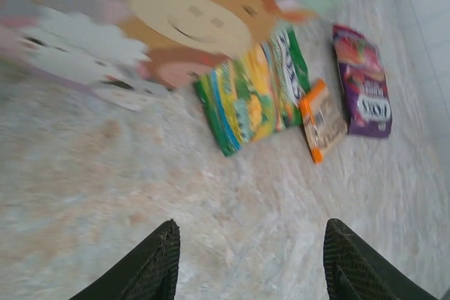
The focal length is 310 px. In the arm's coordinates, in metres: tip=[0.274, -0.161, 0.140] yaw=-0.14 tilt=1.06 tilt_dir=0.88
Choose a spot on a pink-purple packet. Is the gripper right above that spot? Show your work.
Pink-purple packet: pixel (363, 81)
Where the gripper would land: (105, 241)
Gap right in the image ≈ 0.319 m
Gap up in the image ≈ 0.221 m
Image right, in the arm's axes = (cos(yaw), sin(yaw)) = (cos(-0.14), sin(-0.14)) = (0.990, -0.140)
Image up, in the arm's axes = (-sin(yaw), cos(yaw)) = (0.140, 0.990)
Move = gap right * image right + gap up * image up = 0.319 * (0.990, -0.140) + 0.221 * (0.140, 0.990) = (0.347, 0.174) m
New position = tip + move = (0.274, -0.161) + (0.347, 0.174) = (0.621, 0.013) m
Length of the move = sqrt(0.347^2 + 0.174^2) = 0.388 m
Lined up (within 0.02 m)? 0.388 >= 0.02, so no
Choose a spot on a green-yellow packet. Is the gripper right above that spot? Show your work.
Green-yellow packet: pixel (253, 91)
Where the gripper would land: (105, 241)
Gap right in the image ≈ 0.096 m
Gap up in the image ≈ 0.124 m
Image right, in the arm's axes = (cos(yaw), sin(yaw)) = (cos(-0.14), sin(-0.14)) = (0.990, -0.140)
Image up, in the arm's axes = (-sin(yaw), cos(yaw)) = (0.140, 0.990)
Move = gap right * image right + gap up * image up = 0.096 * (0.990, -0.140) + 0.124 * (0.140, 0.990) = (0.112, 0.109) m
New position = tip + move = (0.274, -0.161) + (0.112, 0.109) = (0.386, -0.052) m
Length of the move = sqrt(0.112^2 + 0.109^2) = 0.156 m
Lined up (within 0.02 m)? 0.156 >= 0.02, so no
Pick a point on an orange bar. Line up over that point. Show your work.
Orange bar: pixel (322, 120)
Where the gripper would land: (105, 241)
Gap right in the image ≈ 0.216 m
Gap up in the image ≈ 0.134 m
Image right, in the arm's axes = (cos(yaw), sin(yaw)) = (cos(-0.14), sin(-0.14)) = (0.990, -0.140)
Image up, in the arm's axes = (-sin(yaw), cos(yaw)) = (0.140, 0.990)
Move = gap right * image right + gap up * image up = 0.216 * (0.990, -0.140) + 0.134 * (0.140, 0.990) = (0.233, 0.102) m
New position = tip + move = (0.274, -0.161) + (0.233, 0.102) = (0.507, -0.059) m
Length of the move = sqrt(0.233^2 + 0.102^2) = 0.254 m
Lined up to begin with (within 0.02 m)? 0.254 >= 0.02, so no
